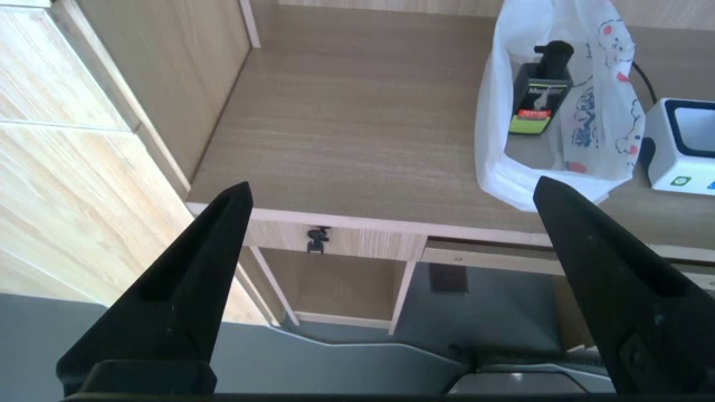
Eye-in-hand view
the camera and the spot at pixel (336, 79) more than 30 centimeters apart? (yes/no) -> yes
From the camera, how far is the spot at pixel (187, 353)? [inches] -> About 3.4 inches.
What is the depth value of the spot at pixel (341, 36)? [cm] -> Around 64.4 centimeters.
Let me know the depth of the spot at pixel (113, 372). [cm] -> Approximately 6.3 centimeters.
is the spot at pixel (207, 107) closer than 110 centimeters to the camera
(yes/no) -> yes
